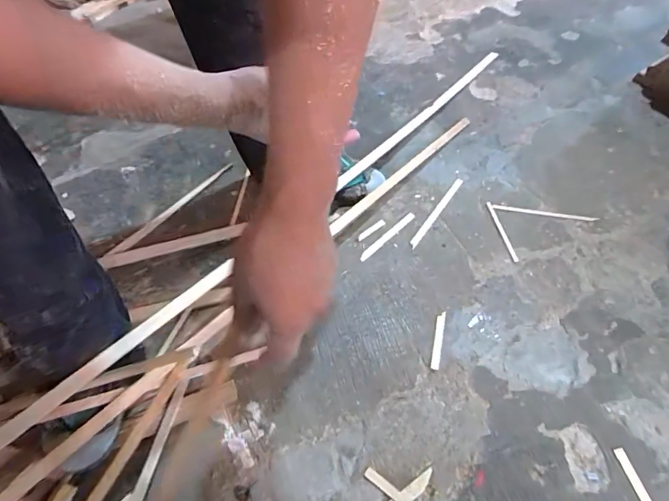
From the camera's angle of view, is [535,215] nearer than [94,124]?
Yes

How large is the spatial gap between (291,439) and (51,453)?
0.972 feet

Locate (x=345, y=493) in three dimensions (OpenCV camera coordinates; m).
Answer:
(0.015, 0.317, 0.549)

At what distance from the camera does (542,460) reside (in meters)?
0.563

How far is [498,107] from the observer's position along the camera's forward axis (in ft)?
3.313

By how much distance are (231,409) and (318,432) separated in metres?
0.129

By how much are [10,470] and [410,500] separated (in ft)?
1.661

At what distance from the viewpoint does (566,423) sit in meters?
0.590

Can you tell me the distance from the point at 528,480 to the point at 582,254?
40.8 centimetres

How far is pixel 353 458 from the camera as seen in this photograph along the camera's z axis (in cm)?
57.2

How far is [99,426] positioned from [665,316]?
870mm

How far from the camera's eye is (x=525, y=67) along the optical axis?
3.674ft

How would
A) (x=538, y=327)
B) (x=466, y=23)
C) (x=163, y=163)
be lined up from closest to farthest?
(x=538, y=327)
(x=163, y=163)
(x=466, y=23)

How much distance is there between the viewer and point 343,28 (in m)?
0.265

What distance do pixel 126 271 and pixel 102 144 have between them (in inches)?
14.34

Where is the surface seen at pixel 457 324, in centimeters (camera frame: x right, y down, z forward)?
(20.1, 12.0, 67.7)

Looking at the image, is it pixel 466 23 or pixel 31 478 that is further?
pixel 466 23

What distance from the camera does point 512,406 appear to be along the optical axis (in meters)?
0.606

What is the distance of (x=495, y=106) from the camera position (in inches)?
39.80

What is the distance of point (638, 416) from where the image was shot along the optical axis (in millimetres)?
588

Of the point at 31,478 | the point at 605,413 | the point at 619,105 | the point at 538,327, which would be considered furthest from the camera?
the point at 619,105

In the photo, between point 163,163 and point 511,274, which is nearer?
point 511,274

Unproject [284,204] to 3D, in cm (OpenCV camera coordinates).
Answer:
(-3.6, -3.3, 29.9)
